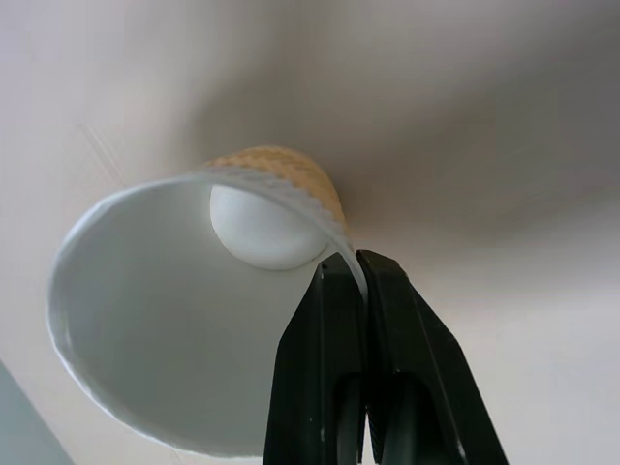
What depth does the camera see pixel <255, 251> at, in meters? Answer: 0.153
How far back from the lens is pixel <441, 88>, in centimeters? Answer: 12.7
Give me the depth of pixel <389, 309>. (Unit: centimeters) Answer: 6.7
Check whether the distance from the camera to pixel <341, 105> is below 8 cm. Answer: No
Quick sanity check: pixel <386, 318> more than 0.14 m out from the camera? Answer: No
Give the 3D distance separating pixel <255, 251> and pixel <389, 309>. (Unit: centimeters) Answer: 9.3
